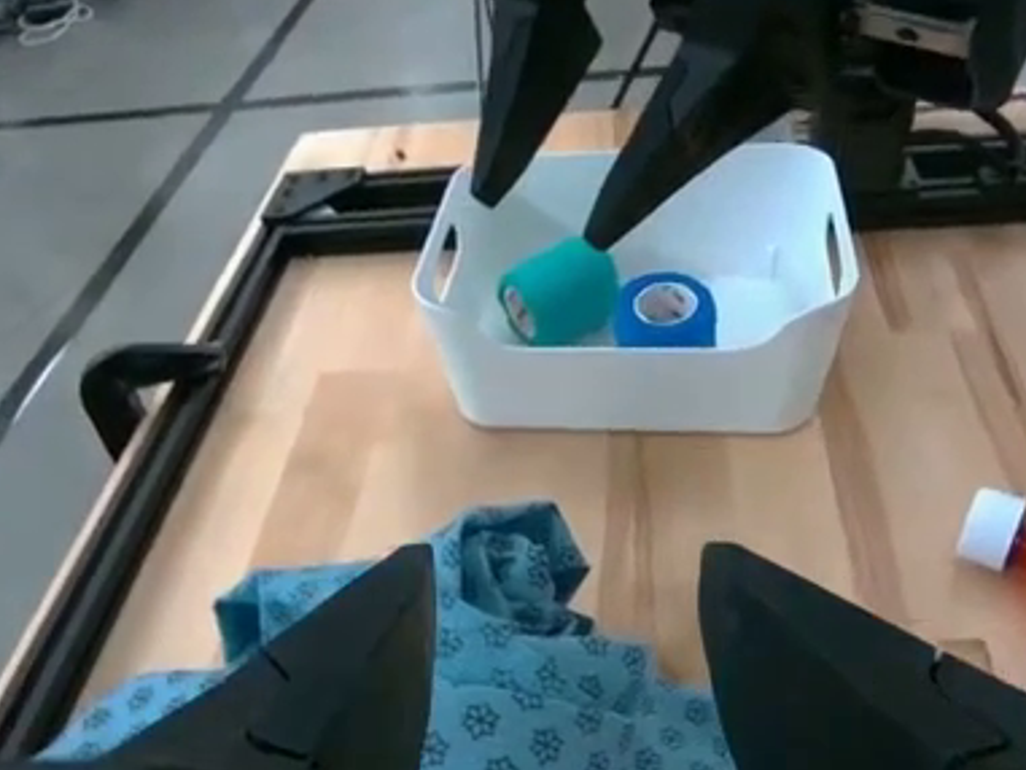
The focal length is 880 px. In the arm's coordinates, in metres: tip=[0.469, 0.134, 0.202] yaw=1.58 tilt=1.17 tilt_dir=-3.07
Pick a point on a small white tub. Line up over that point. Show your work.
Small white tub: at (634, 391)
Going straight down, the gripper lands: below the image
Offset right in the image ~ 0.028 m
Offset up in the image ~ 0.236 m
Image right, in the arm's axes = (cos(yaw), sin(yaw)) = (cos(1.58), sin(1.58)) = (-0.009, 1.000)
Image up, in the arm's axes = (-sin(yaw), cos(yaw)) = (-1.000, -0.009)
Move = offset right * image right + offset up * image up = 0.028 * (-0.009, 1.000) + 0.236 * (-1.000, -0.009) = (-0.236, 0.026) m
Goal = tip + move = (0.469, 0.134) + (-0.236, 0.026) = (0.233, 0.160) m
Distance to move = sqrt((-0.236)**2 + 0.026**2) = 0.237 m
Lined up already (within 0.02 m)? 0.237 >= 0.02, so no
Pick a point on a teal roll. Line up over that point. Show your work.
Teal roll: at (556, 292)
Going straight down, the gripper lands: below the image
Offset right in the image ~ -0.003 m
Offset up in the image ~ 0.302 m
Image right, in the arm's axes = (cos(yaw), sin(yaw)) = (cos(1.58), sin(1.58)) = (-0.009, 1.000)
Image up, in the arm's axes = (-sin(yaw), cos(yaw)) = (-1.000, -0.009)
Move = offset right * image right + offset up * image up = -0.003 * (-0.009, 1.000) + 0.302 * (-1.000, -0.009) = (-0.302, -0.006) m
Goal = tip + move = (0.469, 0.134) + (-0.302, -0.006) = (0.167, 0.128) m
Distance to move = sqrt((-0.302)**2 + (-0.006)**2) = 0.302 m
Lined up already (within 0.02 m)? 0.302 >= 0.02, so no
